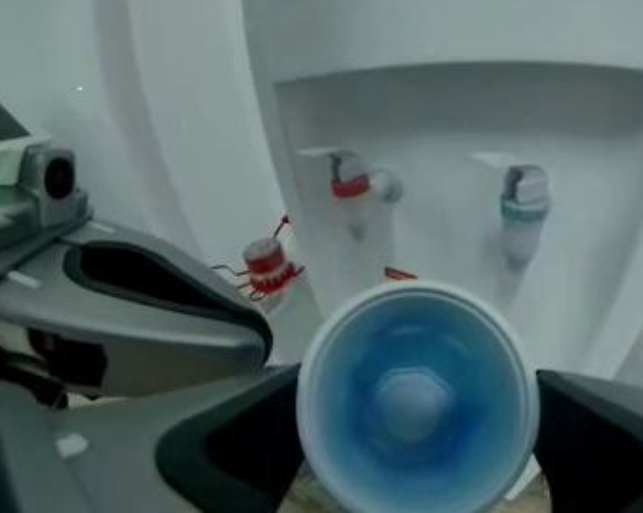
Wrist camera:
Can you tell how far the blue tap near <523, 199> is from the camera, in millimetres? 106 mm.
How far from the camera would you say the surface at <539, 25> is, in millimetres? 73 mm.
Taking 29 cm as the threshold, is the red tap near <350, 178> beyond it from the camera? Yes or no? No.
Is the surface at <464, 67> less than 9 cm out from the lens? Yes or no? No.
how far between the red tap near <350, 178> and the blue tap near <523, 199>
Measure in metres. 0.103 m.
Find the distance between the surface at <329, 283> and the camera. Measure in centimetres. 29.9 cm.
